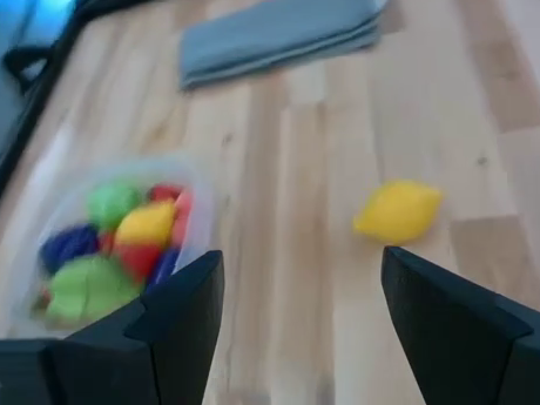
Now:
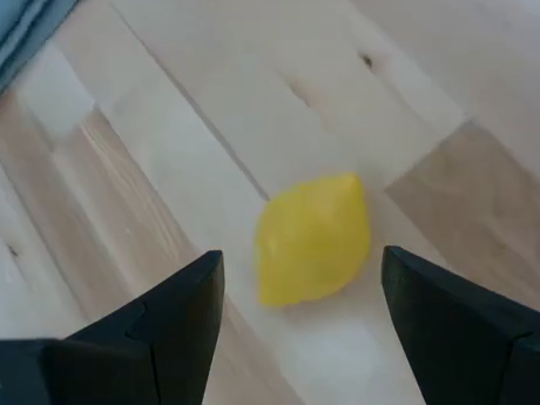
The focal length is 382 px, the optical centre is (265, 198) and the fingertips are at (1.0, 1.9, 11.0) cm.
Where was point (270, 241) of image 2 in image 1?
[378, 200]
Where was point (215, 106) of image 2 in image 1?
[385, 136]
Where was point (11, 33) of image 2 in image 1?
[305, 45]
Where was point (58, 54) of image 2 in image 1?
[322, 67]
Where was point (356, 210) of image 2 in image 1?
[431, 208]
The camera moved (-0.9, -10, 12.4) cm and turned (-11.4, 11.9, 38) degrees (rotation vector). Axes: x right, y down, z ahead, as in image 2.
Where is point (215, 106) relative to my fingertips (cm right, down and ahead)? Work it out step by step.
Match in image 1: (385, 136)
Lens distortion: small
With the camera's turn undone = (385, 136) rotated by (11.4, -11.9, -38) degrees = (222, 24)
Disparity in y = 24 - 106 = -82 px
Pixels from centre = 24 - 198 = -174 px
Depth = (focal length * move down - pixels from centre * move ahead) / disparity = (382 * (-10) - (-174) * 12.4) / (-82) = (-3820 - (-2157.6)) / (-82) = -1662.4 / (-82) = 20.3 cm
Right of the camera = (x - centre x) * depth / focal length = (215 - 265) * 20.3 / 382 = -2.7 cm
Down from the camera = (y - centre y) * depth / focal length = (106 - 198) * 20.3 / 382 = -4.9 cm
Offset = (right, down, depth) - fingertips = (-2.7, -4.9, 20.3) - (1.0, 1.9, 11.0) = (-3.7, -6.8, 9.3) cm
Would closing now pinch that exact spot? no
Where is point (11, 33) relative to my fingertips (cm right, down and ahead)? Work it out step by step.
Match in image 1: (305, 45)
Lens distortion: small
With the camera's turn undone = (305, 45) rotated by (11.4, -11.9, -38) degrees = (87, -16)
Disparity in x = 87 - 11 = 76 px
Pixels from centre = 87 - 265 = -178 px
Depth = (focal length * move right - pixels from centre * move ahead) / disparity = (382 * (-0.9) - (-178) * 12.4) / 76 = (-343.8 - (-2207.2)) / 76 = 1863.4 / 76 = 24.5 cm
Right of the camera ~ -16.6 cm
Down from the camera ~ -10.8 cm
Offset = (right, down, depth) - fingertips = (-16.6, -10.8, 24.5) - (1.0, 1.9, 11.0) = (-17.6, -12.7, 13.5) cm
Would closing now pinch that exact spot? no
